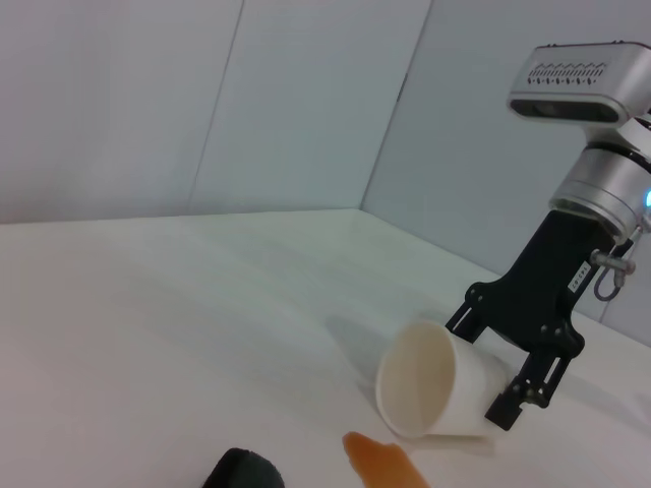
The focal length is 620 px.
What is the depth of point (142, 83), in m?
0.550
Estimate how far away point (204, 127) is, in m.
0.637
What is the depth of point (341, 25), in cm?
75.4
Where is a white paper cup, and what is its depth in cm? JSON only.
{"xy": [437, 385], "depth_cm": 40.0}
